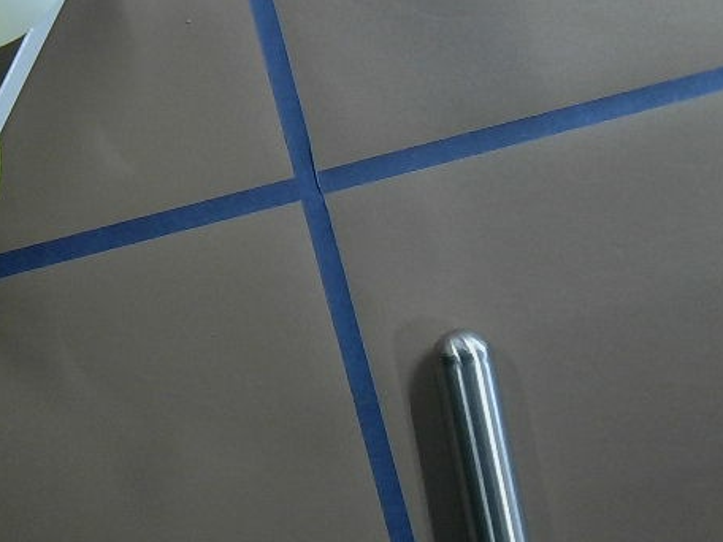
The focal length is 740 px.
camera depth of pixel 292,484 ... 0.306 meters
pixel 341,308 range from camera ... 0.307 meters
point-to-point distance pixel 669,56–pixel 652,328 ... 0.115 meters
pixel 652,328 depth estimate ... 0.316 meters
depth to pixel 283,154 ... 0.304 meters
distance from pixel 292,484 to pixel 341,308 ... 0.076 meters
